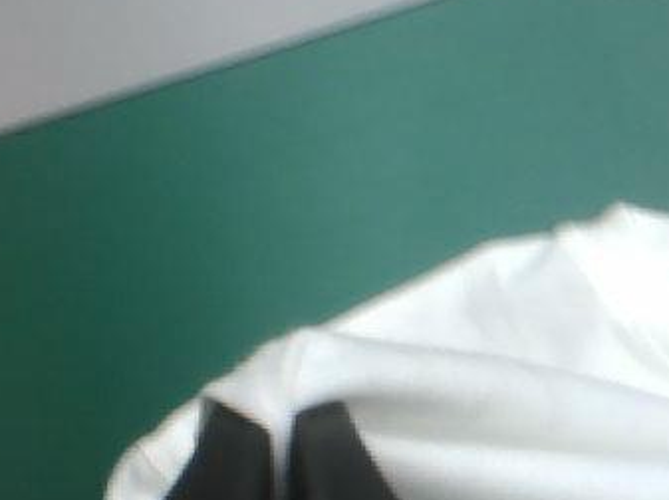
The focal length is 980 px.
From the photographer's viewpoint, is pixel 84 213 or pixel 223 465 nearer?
pixel 223 465

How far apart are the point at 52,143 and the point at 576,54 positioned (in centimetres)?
20.9

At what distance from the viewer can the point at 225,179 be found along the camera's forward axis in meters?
0.373

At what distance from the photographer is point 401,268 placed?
1.144 ft

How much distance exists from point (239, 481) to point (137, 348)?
0.854 feet

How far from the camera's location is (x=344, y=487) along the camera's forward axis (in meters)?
0.094

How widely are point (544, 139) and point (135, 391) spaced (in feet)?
0.569

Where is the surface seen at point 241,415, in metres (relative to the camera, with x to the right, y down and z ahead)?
(-0.010, 0.019, 0.110)

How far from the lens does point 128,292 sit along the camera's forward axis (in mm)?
357

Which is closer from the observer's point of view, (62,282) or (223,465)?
(223,465)

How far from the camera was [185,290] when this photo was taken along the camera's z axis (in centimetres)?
35.5

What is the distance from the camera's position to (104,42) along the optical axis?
0.414 metres

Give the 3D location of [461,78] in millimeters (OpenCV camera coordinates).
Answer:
(49, -67, 380)

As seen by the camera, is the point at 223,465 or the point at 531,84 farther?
the point at 531,84

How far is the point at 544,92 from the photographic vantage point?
0.373 m

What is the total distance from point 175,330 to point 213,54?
0.125 meters

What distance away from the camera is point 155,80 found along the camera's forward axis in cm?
39.9
